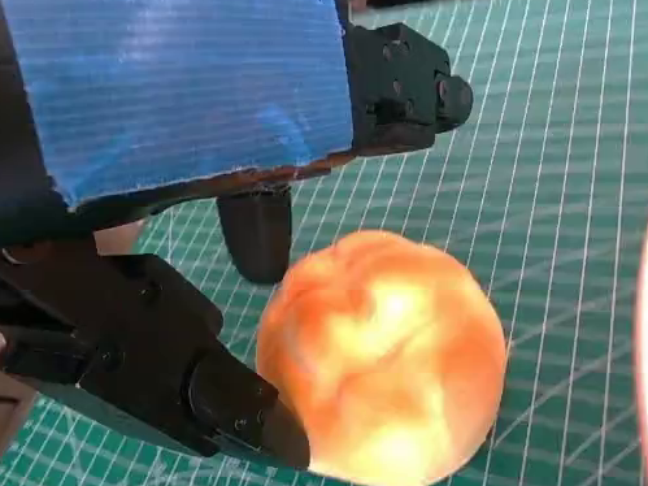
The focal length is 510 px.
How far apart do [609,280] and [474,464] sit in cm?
7.5

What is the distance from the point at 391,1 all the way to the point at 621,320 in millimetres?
1281

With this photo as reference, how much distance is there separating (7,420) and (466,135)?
1.362 metres

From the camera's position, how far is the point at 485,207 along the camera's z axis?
20.2 cm

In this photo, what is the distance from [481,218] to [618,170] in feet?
0.176

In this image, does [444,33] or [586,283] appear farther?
[444,33]

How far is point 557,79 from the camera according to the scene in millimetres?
227

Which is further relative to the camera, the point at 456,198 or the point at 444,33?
the point at 444,33

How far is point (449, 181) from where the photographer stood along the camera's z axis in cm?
21.6

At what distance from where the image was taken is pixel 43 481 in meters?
0.205

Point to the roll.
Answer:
(385, 359)

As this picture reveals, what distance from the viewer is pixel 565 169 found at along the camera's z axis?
0.197m

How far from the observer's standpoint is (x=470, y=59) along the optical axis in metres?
0.258

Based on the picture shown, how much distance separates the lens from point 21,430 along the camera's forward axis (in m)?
0.225

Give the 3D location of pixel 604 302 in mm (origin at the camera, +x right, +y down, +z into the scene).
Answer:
(91, 19, 161)

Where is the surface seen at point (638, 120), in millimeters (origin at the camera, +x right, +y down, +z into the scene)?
(125, -49, 197)

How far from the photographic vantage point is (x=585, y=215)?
182 millimetres
